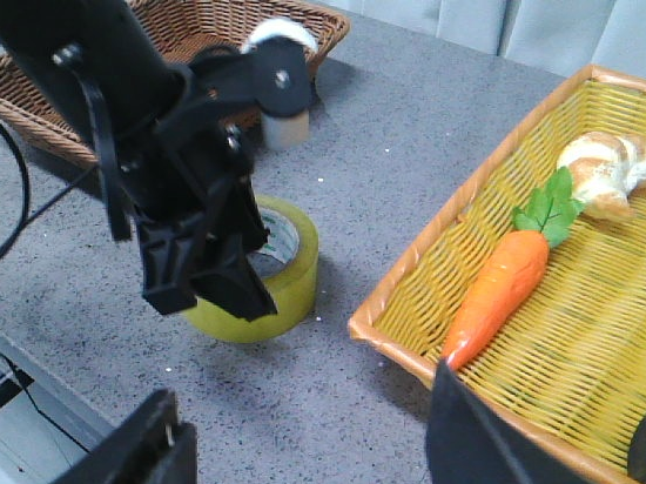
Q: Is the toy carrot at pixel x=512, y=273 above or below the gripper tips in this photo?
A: In the photo, the toy carrot at pixel x=512, y=273 is above the gripper tips.
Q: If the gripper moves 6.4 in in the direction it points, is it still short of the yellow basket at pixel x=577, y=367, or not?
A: Yes
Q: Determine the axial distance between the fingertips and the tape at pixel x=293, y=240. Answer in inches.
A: Along where the gripper points, the separation between its tips and the tape at pixel x=293, y=240 is 12.4 in.
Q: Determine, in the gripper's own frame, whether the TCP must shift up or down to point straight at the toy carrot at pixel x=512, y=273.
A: In gripper coordinates, pointing straight at the toy carrot at pixel x=512, y=273 requires the gripper to move down.
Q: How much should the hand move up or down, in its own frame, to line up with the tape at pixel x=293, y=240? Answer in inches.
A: The gripper's vertical error to the tape at pixel x=293, y=240, expressed in its own frame, is 2.4 in down.
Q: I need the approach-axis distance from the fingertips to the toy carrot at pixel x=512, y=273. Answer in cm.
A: In the gripper's forward direction, the gap from the tips to the toy carrot at pixel x=512, y=273 measures 28.4 cm.
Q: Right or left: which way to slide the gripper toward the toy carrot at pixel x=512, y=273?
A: To bring the tool in line with the toy carrot at pixel x=512, y=273, nudge it right.
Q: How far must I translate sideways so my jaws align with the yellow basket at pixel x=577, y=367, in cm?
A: Taken left-right from the claw, the yellow basket at pixel x=577, y=367 is located 18.4 cm to the right.
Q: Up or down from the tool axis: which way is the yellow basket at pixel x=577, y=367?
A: In the gripper's frame, pointing straight at the yellow basket at pixel x=577, y=367 requires the gripper to move down.
